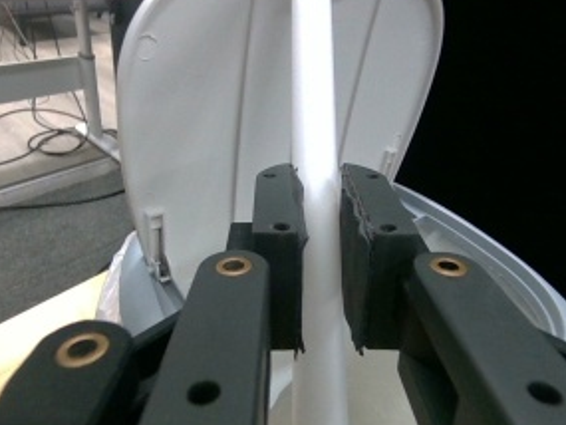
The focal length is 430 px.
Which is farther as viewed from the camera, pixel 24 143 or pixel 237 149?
pixel 24 143

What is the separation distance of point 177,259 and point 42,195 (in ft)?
5.38

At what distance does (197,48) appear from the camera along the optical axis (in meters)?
0.15

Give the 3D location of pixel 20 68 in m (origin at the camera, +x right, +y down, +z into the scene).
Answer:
(-0.980, -0.539, 1.612)

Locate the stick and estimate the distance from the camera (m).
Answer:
(312, 149), 0.117 m

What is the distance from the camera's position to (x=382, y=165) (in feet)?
0.84

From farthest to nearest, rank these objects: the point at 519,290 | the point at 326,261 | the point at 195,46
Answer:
the point at 519,290
the point at 195,46
the point at 326,261

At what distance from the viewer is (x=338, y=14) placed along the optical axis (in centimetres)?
18.3

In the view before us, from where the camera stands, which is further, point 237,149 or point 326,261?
point 237,149

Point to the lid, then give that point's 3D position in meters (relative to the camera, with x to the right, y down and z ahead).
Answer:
[197,120], at (-0.032, -0.035, 0.163)

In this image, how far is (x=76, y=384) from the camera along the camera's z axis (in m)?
0.05

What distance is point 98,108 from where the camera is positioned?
1.92m

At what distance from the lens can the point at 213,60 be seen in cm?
15.4

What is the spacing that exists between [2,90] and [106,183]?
0.49m

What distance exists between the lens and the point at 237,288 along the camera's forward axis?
7.0 cm

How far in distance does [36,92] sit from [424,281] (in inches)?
77.41

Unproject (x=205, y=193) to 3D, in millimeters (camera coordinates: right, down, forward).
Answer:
(-33, -8, 186)

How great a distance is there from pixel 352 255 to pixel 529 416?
0.161 feet

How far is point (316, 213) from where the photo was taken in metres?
0.11
